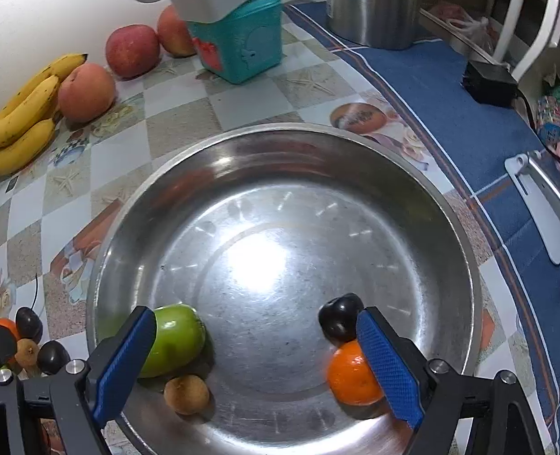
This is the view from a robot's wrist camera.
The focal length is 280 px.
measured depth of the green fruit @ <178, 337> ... 13 cm
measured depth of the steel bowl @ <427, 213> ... 16 cm
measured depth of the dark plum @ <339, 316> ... 14 cm
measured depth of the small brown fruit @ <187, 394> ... 13 cm
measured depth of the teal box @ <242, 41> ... 21 cm
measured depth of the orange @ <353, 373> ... 12 cm
